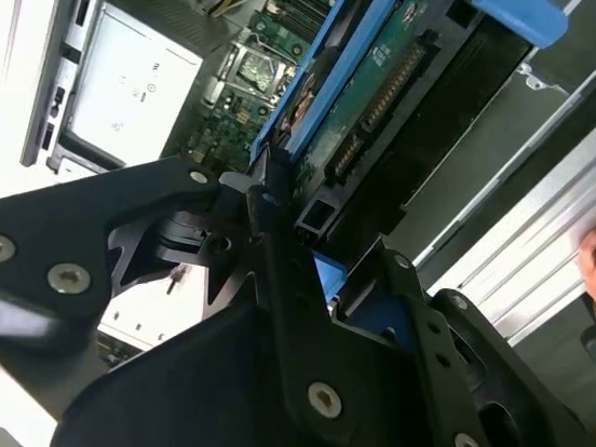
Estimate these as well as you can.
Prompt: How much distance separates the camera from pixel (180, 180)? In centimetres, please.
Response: 10.9 cm

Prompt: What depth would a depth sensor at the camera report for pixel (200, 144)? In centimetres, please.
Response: 49.4 cm

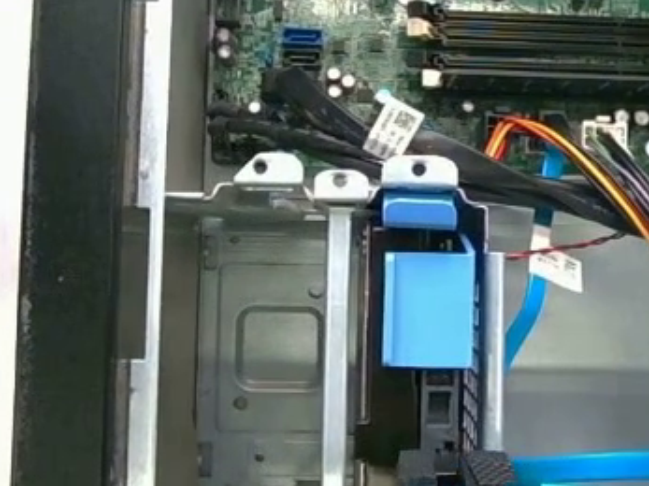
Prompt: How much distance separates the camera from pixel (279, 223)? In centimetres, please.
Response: 32.0 cm

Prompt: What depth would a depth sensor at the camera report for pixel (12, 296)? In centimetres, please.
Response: 33.3 cm

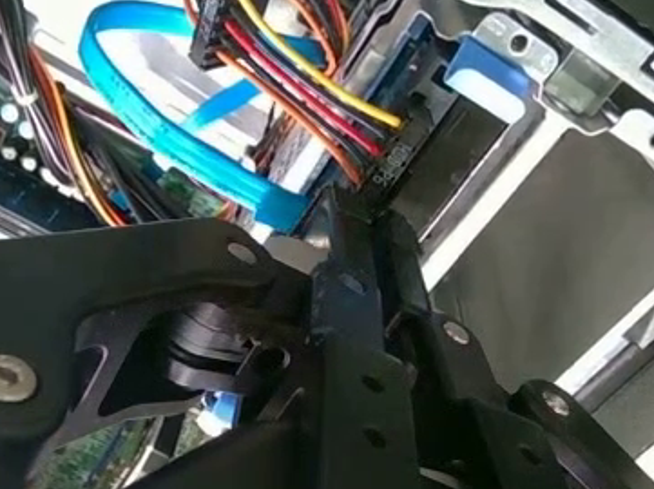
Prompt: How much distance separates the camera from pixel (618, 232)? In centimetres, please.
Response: 21.2 cm

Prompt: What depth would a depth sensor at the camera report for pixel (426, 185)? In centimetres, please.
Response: 16.3 cm

